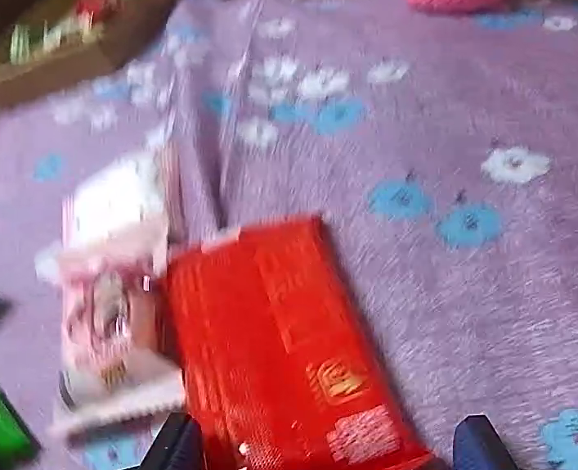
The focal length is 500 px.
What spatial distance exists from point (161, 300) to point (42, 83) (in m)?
0.30

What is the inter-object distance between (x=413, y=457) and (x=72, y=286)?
0.12 meters

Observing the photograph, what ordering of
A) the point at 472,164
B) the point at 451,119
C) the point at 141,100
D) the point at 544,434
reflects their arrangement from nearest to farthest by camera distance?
the point at 544,434
the point at 472,164
the point at 451,119
the point at 141,100

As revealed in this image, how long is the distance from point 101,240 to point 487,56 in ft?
0.70

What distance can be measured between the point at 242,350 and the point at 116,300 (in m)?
0.05

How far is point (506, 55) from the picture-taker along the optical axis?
24.4 centimetres

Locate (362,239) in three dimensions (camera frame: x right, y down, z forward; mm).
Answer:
(26, 1, 175)

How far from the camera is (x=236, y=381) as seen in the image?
131mm

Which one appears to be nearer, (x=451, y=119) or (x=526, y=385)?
(x=526, y=385)

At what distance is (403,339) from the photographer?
14.3 centimetres

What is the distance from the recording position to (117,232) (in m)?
0.19

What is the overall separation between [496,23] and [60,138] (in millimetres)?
285

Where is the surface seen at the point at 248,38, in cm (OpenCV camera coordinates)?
(-2.8, -13.1, 31.9)

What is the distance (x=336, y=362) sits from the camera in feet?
0.42

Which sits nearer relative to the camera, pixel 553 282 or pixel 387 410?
pixel 387 410

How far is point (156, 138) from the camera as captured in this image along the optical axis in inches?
10.30

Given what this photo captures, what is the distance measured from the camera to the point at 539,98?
0.691ft

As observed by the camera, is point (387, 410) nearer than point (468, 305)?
Yes

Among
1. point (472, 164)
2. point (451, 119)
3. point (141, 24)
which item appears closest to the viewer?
point (472, 164)

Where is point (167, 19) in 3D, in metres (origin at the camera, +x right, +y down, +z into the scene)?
(-0.110, -0.194, 0.414)

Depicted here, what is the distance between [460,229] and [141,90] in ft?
0.76

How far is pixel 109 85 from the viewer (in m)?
0.34

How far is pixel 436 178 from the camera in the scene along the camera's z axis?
18.8 centimetres
